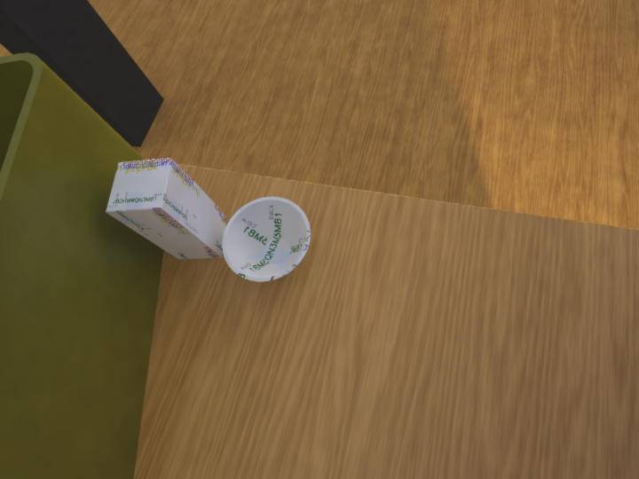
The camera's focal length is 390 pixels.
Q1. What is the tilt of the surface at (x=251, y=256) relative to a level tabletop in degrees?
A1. About 52 deg.

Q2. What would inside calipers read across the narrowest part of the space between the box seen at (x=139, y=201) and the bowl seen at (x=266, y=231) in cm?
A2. About 1.6cm.

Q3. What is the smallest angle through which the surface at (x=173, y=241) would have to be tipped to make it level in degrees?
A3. About 90 deg.

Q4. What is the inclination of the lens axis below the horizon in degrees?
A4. About 65 deg.

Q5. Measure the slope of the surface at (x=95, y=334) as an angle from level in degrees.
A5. About 90 deg.

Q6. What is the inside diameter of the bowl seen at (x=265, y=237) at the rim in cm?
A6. About 7.9cm.

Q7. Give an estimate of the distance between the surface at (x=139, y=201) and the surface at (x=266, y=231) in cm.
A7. About 12.9cm.

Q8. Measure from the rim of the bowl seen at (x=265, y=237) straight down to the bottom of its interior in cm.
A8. About 3.6cm.

